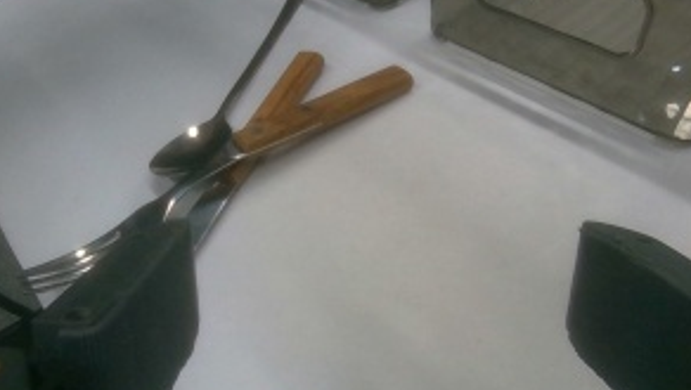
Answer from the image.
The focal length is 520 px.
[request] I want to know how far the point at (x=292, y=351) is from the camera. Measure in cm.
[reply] roughly 18.2 centimeters
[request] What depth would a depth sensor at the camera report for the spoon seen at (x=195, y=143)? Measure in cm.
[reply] roughly 24.7 centimeters
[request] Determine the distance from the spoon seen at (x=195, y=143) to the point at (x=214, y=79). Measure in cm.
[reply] roughly 6.8 centimeters
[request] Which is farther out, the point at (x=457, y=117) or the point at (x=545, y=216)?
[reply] the point at (x=457, y=117)
